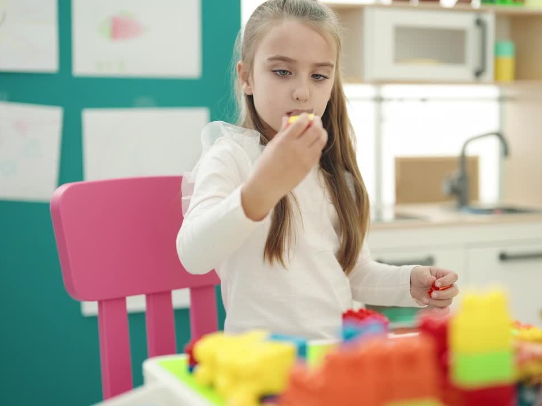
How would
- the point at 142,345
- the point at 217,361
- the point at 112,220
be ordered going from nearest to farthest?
1. the point at 217,361
2. the point at 112,220
3. the point at 142,345

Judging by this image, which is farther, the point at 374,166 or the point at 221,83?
the point at 374,166

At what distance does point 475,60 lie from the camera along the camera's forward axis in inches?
110

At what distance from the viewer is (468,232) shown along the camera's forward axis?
2.47 meters

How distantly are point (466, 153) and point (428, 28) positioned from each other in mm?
737

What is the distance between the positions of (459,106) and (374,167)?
54 centimetres

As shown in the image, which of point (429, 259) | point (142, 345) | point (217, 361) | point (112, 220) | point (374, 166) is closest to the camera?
point (217, 361)

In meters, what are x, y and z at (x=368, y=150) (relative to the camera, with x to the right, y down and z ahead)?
(0.43, -0.23, 3.04)

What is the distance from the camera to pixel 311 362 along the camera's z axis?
65 cm

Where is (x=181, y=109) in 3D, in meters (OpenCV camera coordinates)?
(-0.25, -0.26, 1.94)

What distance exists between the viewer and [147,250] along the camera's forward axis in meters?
1.12

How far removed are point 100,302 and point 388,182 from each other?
216cm

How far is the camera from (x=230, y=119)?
75.3 inches

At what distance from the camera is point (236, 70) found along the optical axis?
132 cm

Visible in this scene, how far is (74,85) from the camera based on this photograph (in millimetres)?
1861

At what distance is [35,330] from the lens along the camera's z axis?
72.8 inches

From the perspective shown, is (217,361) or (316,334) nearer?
(217,361)

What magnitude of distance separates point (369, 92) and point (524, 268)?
3.32 feet

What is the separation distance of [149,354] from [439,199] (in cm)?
222

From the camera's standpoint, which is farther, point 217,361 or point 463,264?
point 463,264

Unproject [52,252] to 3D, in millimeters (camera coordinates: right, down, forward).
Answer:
(-580, 131, 1852)

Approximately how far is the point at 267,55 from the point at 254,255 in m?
0.33

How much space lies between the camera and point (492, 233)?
2.51 meters
